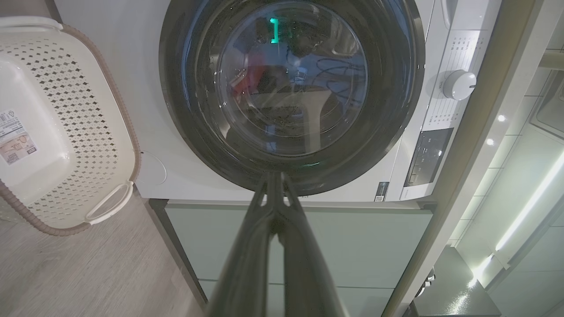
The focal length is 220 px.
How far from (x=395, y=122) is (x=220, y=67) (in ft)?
1.206

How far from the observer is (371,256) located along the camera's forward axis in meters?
0.692

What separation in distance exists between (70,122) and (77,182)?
0.122m

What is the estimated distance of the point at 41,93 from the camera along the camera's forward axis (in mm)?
383

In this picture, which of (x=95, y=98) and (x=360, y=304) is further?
(x=360, y=304)

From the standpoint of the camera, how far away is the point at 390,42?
362 millimetres

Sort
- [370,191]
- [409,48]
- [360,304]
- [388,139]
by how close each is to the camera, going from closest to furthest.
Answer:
1. [409,48]
2. [388,139]
3. [370,191]
4. [360,304]

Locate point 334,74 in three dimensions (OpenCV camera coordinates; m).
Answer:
(0.106, -0.154, 0.430)

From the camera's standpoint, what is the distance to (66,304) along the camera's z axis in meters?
0.432

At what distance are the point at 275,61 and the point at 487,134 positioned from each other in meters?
0.467

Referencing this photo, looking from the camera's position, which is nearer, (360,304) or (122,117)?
(122,117)

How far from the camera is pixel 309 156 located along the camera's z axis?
1.661 ft

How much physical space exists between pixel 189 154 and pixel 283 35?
0.346m

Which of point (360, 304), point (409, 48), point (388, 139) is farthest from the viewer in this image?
point (360, 304)

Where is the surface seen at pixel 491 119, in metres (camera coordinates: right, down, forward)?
(0.429, -0.066, 0.423)

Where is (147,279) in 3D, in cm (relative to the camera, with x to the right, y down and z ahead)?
(-44.8, 43.0, 70.8)

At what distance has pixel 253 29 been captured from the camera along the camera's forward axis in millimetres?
398

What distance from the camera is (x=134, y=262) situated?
64.6cm

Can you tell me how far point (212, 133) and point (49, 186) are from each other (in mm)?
327

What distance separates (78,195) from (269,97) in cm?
42.2

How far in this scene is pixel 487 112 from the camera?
0.427 m

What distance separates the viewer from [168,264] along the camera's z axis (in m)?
0.839
